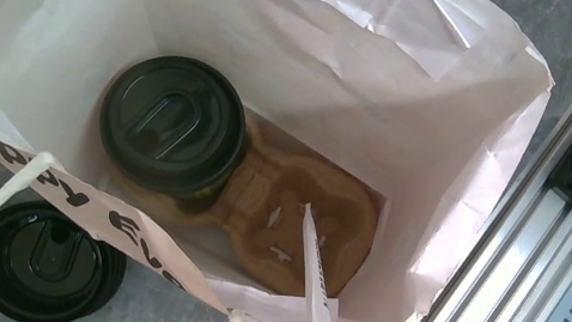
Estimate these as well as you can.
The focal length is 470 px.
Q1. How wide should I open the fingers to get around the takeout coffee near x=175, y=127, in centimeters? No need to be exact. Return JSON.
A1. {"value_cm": 9}

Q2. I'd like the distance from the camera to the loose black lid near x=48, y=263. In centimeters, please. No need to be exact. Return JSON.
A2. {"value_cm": 34}

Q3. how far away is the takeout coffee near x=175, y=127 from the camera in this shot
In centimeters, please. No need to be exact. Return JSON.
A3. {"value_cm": 28}

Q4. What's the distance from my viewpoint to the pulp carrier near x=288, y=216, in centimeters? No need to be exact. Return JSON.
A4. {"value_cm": 39}

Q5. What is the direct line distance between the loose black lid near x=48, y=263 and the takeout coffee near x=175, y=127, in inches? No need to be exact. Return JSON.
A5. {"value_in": 6}

